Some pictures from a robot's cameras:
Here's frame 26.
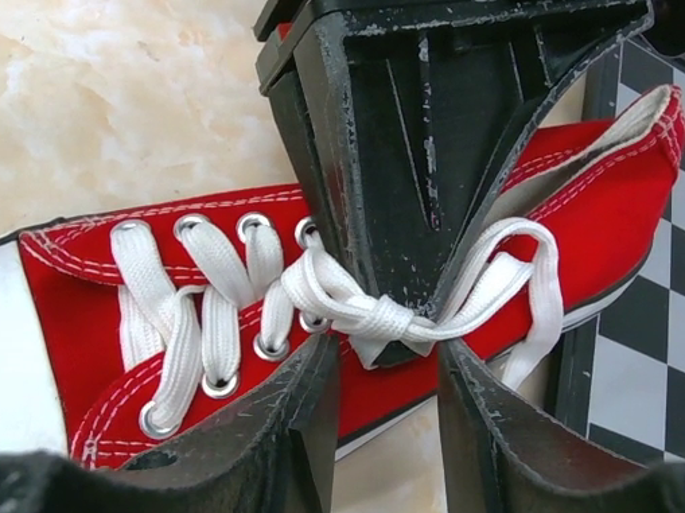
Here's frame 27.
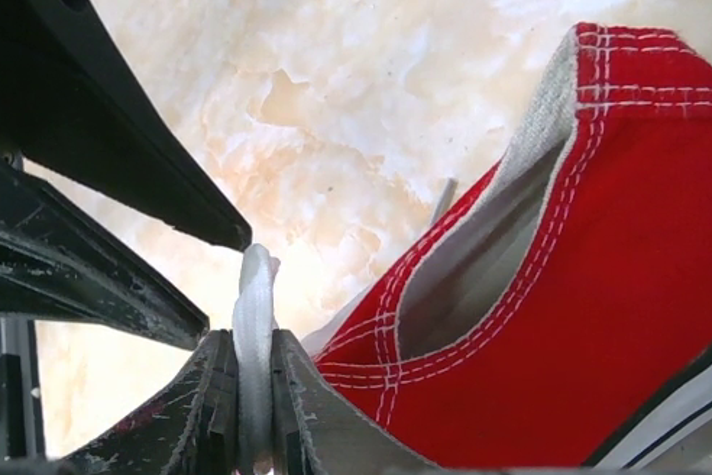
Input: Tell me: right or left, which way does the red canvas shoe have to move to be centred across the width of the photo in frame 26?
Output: right
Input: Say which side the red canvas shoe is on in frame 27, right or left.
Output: right
